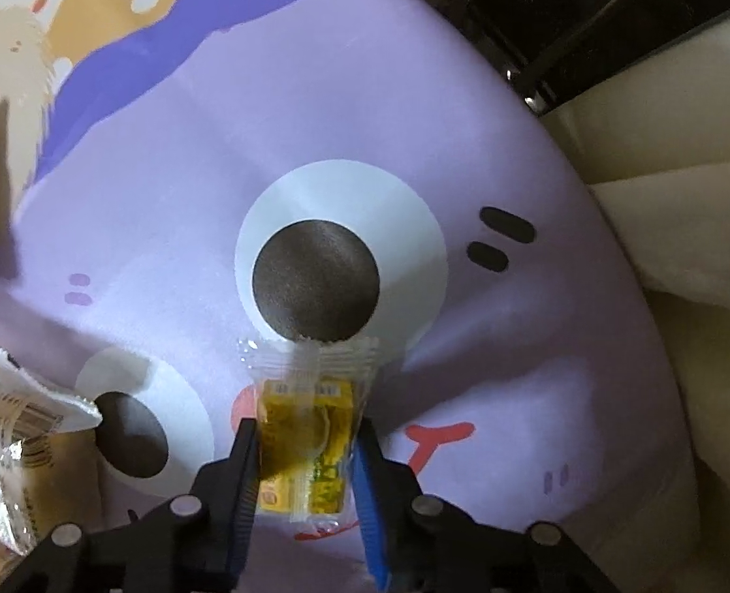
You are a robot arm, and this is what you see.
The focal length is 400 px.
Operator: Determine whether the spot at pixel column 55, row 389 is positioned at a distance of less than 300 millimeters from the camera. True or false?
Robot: true
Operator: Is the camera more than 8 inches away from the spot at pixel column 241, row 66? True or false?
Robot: false
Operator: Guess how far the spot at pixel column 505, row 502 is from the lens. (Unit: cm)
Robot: about 14.1 centimeters
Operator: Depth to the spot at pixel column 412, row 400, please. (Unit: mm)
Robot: about 133 millimeters
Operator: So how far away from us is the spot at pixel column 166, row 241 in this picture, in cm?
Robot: about 12.4 centimeters
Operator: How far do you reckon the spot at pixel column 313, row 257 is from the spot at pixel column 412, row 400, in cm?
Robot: about 5.9 centimeters
